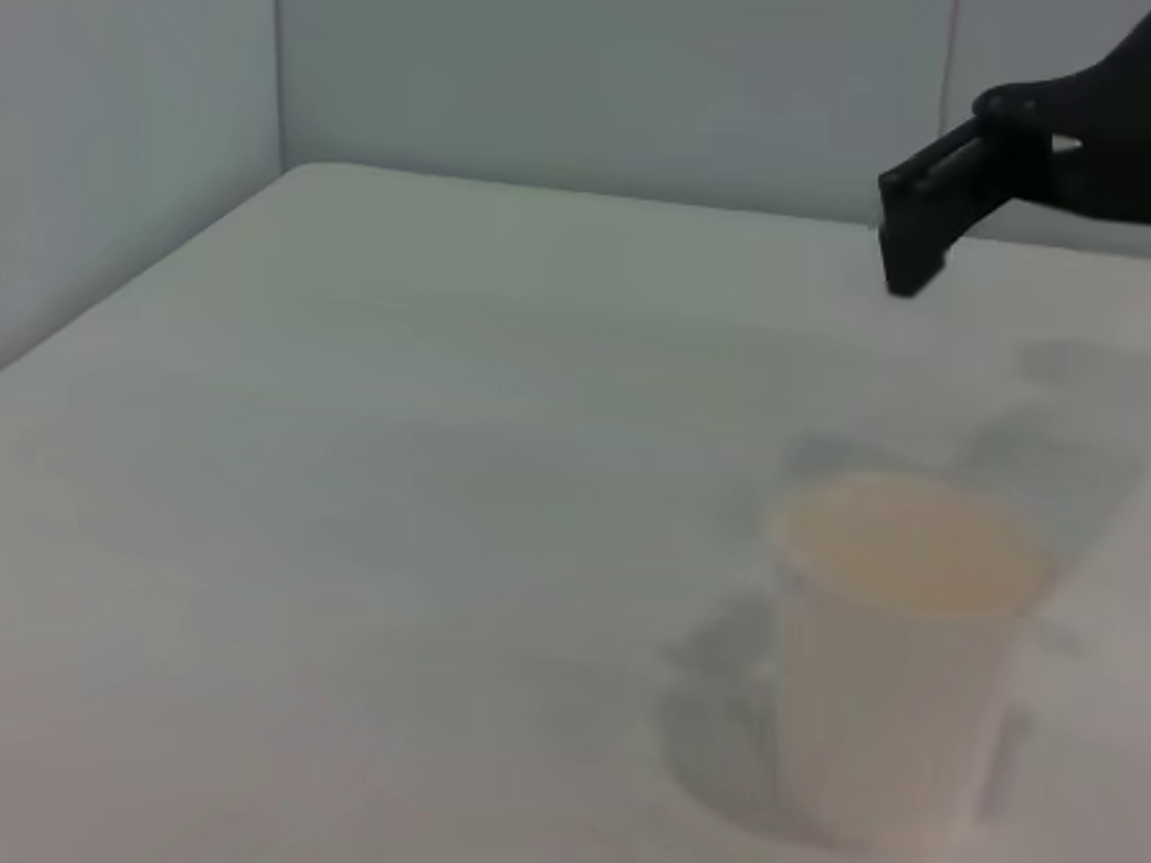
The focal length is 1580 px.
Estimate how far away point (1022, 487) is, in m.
0.621
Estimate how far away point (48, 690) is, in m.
0.486
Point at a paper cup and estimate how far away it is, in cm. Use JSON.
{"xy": [902, 682], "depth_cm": 39.3}
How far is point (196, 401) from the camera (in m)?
0.677
